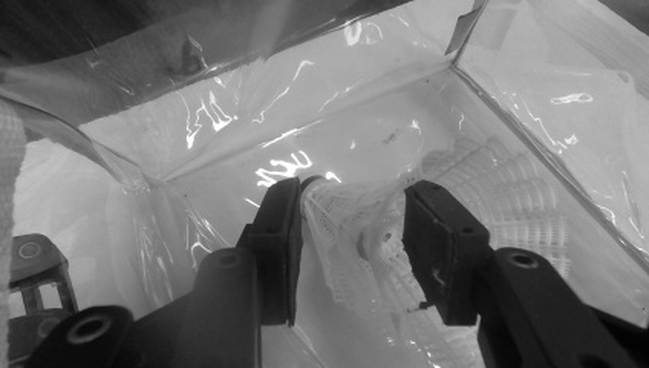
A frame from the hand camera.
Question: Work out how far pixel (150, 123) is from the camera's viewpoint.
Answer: About 23.4cm.

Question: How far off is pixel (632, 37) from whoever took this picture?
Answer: About 31.0cm.

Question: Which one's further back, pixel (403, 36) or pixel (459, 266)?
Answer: Pixel (403, 36).

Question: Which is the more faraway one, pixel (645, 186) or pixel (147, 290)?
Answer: Pixel (645, 186).

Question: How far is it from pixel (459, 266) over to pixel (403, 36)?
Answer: About 24.8cm.

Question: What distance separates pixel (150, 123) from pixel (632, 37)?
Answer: About 42.9cm.

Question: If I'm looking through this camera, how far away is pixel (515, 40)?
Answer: About 27.3cm.

